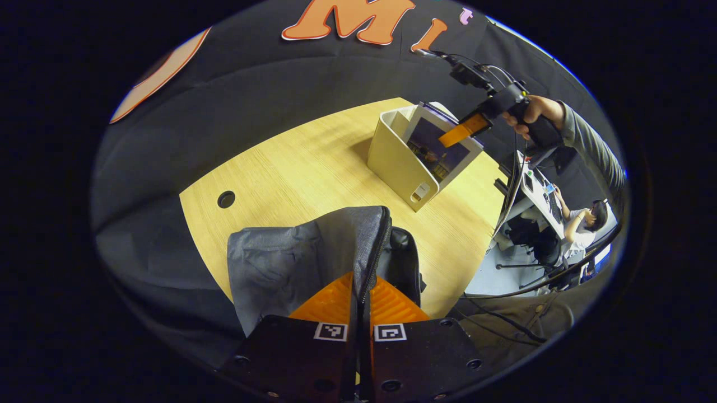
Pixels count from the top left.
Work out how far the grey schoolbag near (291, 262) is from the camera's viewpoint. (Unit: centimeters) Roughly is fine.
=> 35
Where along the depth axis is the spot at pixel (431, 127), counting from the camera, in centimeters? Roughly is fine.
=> 33
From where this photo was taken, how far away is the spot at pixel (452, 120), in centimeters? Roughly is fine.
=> 28
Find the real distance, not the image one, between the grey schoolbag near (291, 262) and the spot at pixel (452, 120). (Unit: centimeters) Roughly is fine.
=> 47
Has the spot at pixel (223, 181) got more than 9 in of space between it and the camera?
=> Yes
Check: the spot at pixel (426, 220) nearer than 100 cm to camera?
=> Yes
